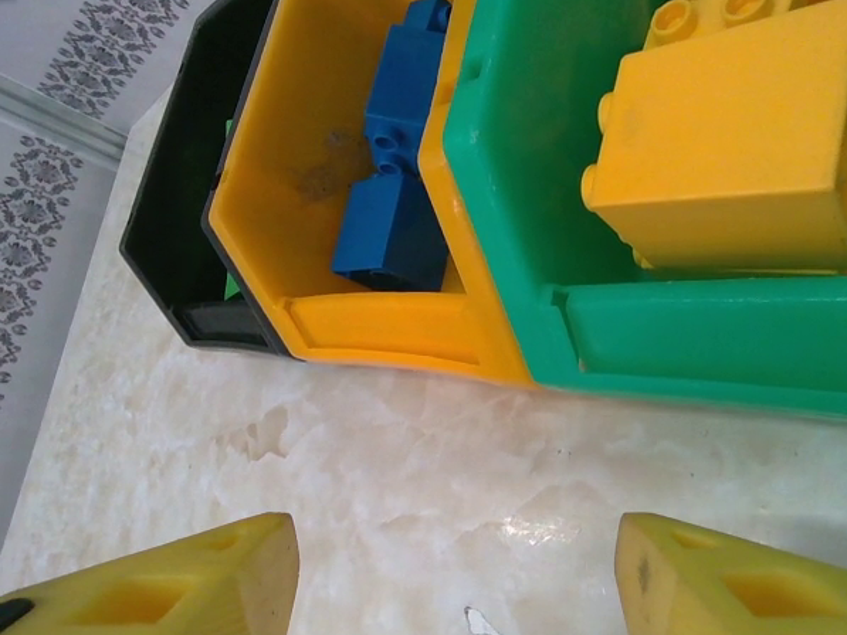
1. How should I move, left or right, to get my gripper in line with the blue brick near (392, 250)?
Left
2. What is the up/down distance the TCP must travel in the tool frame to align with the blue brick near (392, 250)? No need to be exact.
Up: 1 centimeter
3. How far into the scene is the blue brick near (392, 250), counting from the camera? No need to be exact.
20 centimeters
